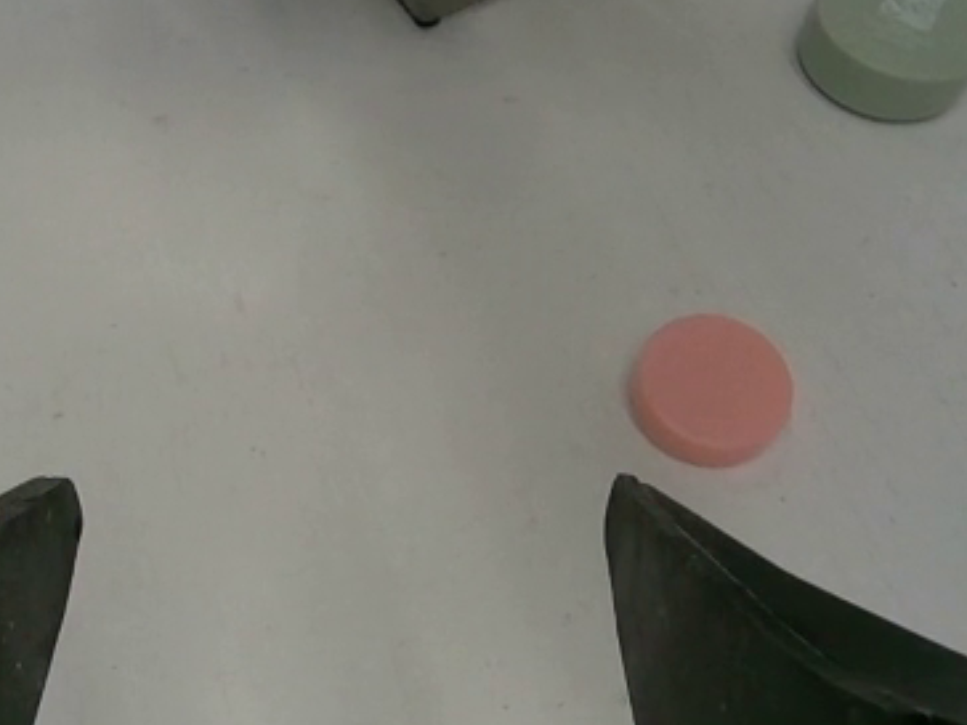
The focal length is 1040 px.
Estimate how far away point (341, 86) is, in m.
0.455
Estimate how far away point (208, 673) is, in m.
0.332
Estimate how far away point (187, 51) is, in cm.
46.5
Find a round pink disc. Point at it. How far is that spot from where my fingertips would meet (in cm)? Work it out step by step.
Where the fingertips would meet: pixel (339, 508), depth ≈ 14.9 cm
Round pink disc: pixel (710, 383), depth ≈ 36.6 cm
Ahead = object depth − fingertip depth = 36.6 − 14.9 = 21.7 cm
Right of the fingertips ≈ 12.1 cm
Down from the fingertips ≈ -2.0 cm
Total distance = √(ahead² + right² + down²) = √(21.7² + 12.1² + (-2.0)²) = 24.9 cm
